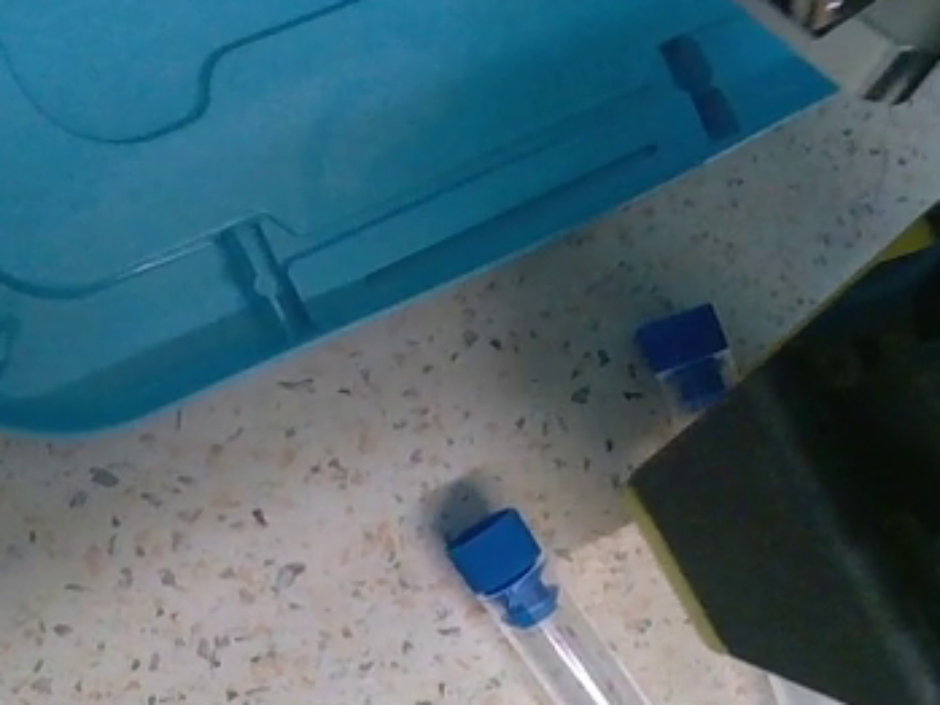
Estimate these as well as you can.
To set a sponge in the same half of the image as the lid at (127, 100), should the robot put it in the right or left half? Left
To slide the lid toward the blue cap at (496, 552), which way should I push it, left or right, from the camera's view? Right
